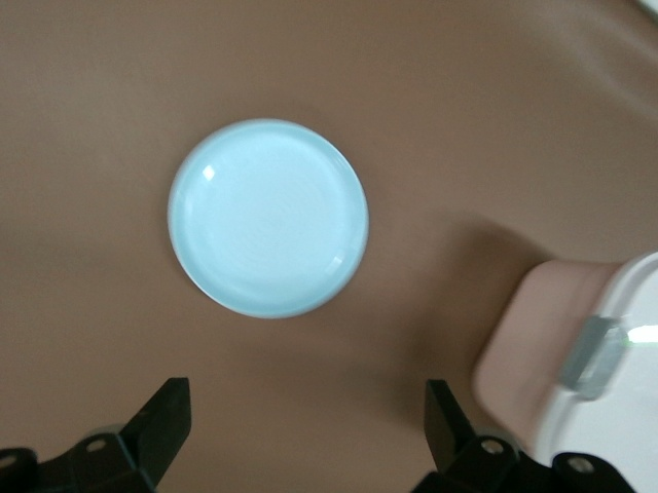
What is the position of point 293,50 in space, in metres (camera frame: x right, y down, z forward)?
(-0.038, -0.195, 0.386)

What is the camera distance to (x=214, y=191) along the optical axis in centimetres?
37.8

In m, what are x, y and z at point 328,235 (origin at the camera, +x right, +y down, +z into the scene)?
(-0.004, -0.015, 0.408)

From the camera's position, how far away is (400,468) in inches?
18.13

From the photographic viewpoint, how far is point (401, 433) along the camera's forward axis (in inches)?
17.96

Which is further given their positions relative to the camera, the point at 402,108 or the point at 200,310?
the point at 402,108

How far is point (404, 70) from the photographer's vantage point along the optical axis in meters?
0.413

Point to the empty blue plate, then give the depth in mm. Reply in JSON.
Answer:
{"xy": [268, 216], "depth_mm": 393}

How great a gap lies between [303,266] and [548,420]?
251 mm

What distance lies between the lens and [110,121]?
0.356 metres

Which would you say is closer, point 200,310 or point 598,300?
point 598,300

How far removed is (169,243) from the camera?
379 mm

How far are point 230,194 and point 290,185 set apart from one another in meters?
0.058

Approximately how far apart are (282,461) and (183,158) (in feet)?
1.084

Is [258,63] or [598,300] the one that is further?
[258,63]

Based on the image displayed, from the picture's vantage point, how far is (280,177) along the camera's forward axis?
392mm

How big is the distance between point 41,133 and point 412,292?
1.266 feet

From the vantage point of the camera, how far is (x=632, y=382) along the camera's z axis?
12.74 inches
